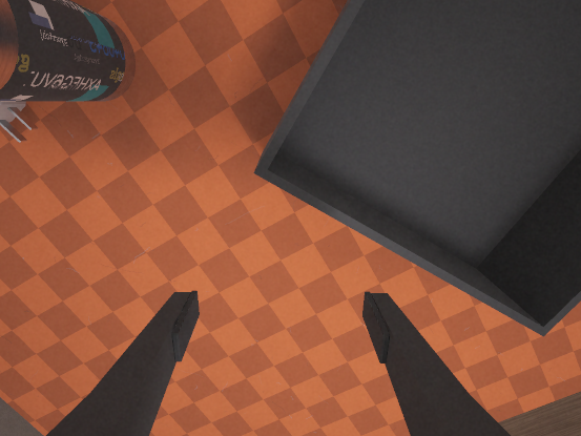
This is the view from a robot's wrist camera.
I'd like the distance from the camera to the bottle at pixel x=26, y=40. 4.7 inches.
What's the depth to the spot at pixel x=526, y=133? 9.0 inches.
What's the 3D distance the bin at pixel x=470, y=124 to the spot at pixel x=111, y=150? 10.2 inches.
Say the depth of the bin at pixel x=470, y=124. 8.9 inches.
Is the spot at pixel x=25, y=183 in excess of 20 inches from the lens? No.
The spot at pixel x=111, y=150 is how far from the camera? 9.0 inches.
